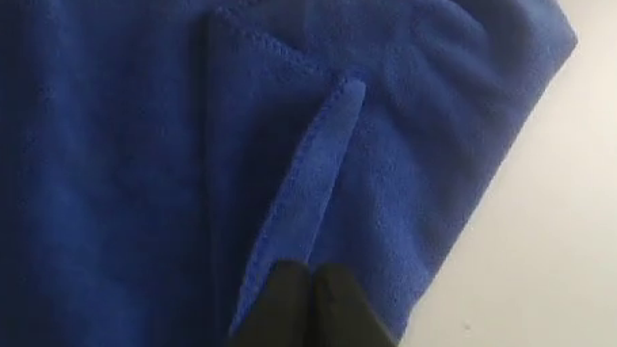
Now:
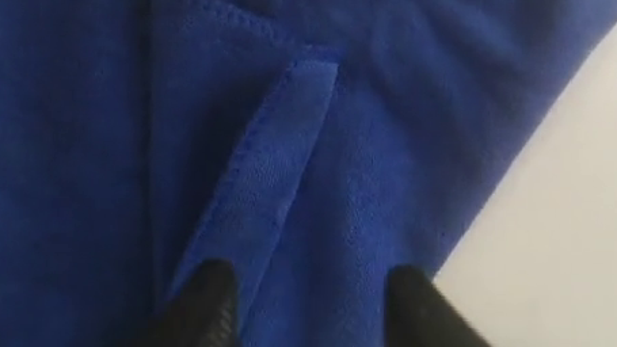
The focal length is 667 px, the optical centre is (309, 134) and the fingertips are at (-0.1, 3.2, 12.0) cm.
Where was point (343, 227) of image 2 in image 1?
[371, 219]
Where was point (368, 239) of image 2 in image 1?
[392, 229]
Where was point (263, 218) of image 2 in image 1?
[312, 212]
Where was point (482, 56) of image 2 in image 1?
[468, 83]
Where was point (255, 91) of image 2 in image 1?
[304, 107]
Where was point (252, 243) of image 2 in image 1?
[304, 232]
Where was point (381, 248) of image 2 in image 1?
[402, 236]
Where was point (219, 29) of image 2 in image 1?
[266, 58]
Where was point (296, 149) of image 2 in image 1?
[335, 156]
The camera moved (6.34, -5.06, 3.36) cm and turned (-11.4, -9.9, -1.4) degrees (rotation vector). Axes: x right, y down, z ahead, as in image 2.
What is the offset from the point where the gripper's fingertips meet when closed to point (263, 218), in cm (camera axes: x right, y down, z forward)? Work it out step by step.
In image 1: (312, 212)
Lens distortion: small
Without the rotation = (312, 212) rotated by (11.4, 9.9, 1.4) degrees = (428, 80)
Parallax in x = 428 - 263 = 165 px
Pixels from centre = 428 - 309 = 119 px
Depth = (focal length × move right - pixels from centre × move ahead) / parallax = (667 × 6.34 - 119 × 3.36) / 165 = (4228.78 - 399.84) / 165 = 3828.94 / 165 = 23.2 cm
Right of the camera = (x - centre x) × depth / focal length = (263 - 309) × 23.2 / 667 = -1.6 cm
Down from the camera = (y - centre y) × depth / focal length = (218 - 134) × 23.2 / 667 = 2.9 cm
Offset = (right, down, depth) - fingertips = (-1.6, 2.9, 23.2) - (-0.1, 3.2, 12.0) = (-1.5, -0.3, 11.2) cm
Between the fingers? no
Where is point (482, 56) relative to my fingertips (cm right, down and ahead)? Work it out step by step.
In image 1: (468, 83)
Lens distortion: small
Without the rotation = (468, 83) rotated by (11.4, 9.9, 1.4) degrees = (608, -56)
Parallax in x = 608 - 482 = 126 px
Pixels from centre = 608 - 309 = 299 px
Depth = (focal length × move right - pixels from centre × move ahead) / parallax = (667 × 6.34 - 299 × 3.36) / 126 = (4228.78 - 1004.64) / 126 = 3224.14 / 126 = 25.6 cm
Right of the camera = (x - centre x) × depth / focal length = (482 - 309) × 25.6 / 667 = 6.6 cm
Down from the camera = (y - centre y) × depth / focal length = (56 - 134) × 25.6 / 667 = -3.0 cm
Offset = (right, down, depth) - fingertips = (6.6, -3.0, 25.6) - (-0.1, 3.2, 12.0) = (6.7, -6.2, 13.6) cm
Between the fingers? no
